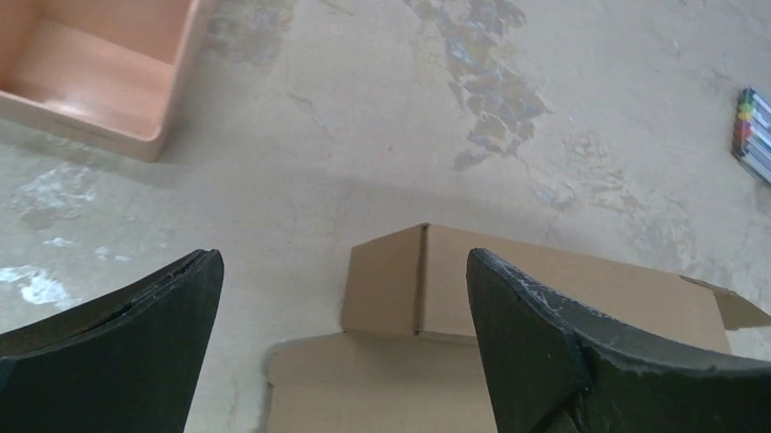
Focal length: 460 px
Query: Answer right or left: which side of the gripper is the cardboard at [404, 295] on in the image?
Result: Right
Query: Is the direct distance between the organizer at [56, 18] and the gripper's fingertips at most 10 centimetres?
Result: No
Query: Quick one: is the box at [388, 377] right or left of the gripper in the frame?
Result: Right
